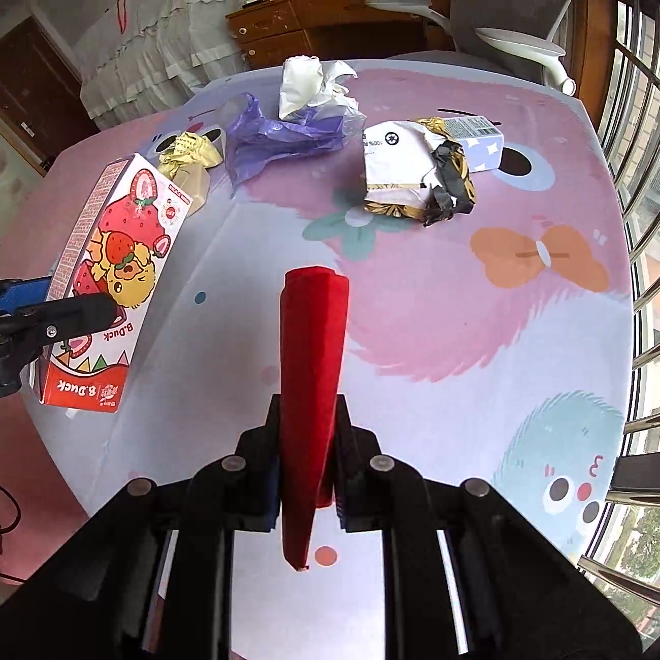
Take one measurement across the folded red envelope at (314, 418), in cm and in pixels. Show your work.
Actual span: about 1.6 cm
Endpoints: (278, 416), (335, 420)
Apparent span = sqrt((335 - 278)^2 + (420 - 416)^2) = 57 px
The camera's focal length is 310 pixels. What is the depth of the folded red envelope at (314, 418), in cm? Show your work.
Distance = focal length * actual span / apparent span = 310 * 1.6 / 57 = 8.7 cm
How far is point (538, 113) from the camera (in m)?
0.210
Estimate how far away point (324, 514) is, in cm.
13.6
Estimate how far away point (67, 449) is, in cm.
20.1
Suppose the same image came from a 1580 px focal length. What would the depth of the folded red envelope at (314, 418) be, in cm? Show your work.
Distance = focal length * actual span / apparent span = 1580 * 1.6 / 57 = 44.4 cm
